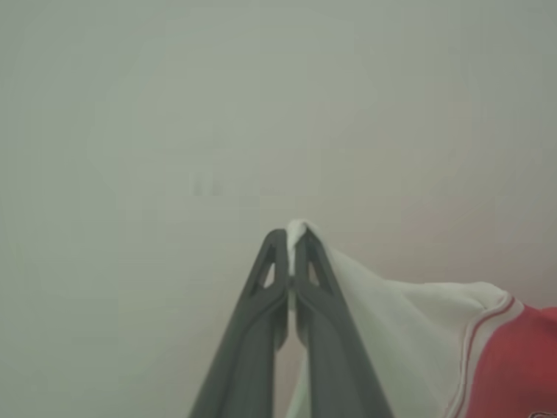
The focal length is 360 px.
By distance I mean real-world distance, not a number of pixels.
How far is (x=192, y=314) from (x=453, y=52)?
27.9 cm

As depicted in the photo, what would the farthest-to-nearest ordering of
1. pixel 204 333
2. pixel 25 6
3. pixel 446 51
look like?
1. pixel 204 333
2. pixel 446 51
3. pixel 25 6

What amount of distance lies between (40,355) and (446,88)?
0.369 metres

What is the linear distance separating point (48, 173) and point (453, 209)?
11.78 inches

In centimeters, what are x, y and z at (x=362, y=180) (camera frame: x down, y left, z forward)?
(-2.2, -6.4, 27.2)

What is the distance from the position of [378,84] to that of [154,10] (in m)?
0.155

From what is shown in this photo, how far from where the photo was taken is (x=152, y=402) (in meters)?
0.311

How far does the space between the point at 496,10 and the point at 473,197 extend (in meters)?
0.141

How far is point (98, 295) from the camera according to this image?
27.4 centimetres

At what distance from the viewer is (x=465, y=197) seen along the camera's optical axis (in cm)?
28.5

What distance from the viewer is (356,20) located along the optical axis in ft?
0.798

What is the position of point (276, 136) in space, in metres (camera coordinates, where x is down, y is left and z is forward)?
(-0.052, 0.001, 0.257)

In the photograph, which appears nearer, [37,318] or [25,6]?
[25,6]

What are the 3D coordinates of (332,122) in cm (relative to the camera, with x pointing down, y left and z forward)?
(-6.2, -3.9, 25.8)

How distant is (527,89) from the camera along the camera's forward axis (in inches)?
10.51

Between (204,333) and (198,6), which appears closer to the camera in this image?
(198,6)

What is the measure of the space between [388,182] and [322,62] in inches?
3.99

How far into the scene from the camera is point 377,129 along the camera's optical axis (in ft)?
0.862

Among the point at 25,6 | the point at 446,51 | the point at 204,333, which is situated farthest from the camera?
the point at 204,333

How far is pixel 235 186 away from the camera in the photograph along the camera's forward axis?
26.3 centimetres

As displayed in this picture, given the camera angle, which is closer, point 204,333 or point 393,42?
point 393,42

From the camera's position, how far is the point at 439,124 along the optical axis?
26.7cm

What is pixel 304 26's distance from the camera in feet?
0.791
